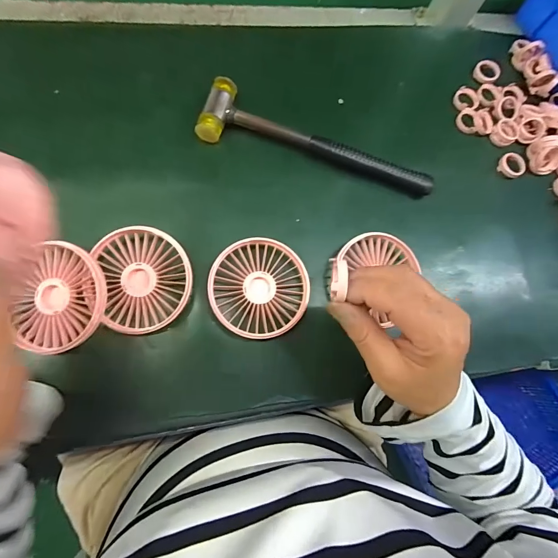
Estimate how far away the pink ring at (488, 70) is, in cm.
39.9
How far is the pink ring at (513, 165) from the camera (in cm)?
37.7
